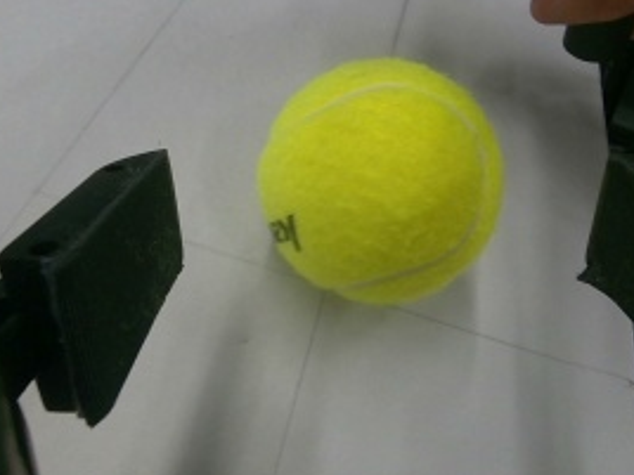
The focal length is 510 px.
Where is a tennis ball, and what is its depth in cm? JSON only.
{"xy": [382, 159], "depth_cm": 11.0}
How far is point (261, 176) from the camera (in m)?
0.131
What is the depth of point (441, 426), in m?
0.142
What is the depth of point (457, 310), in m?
0.165
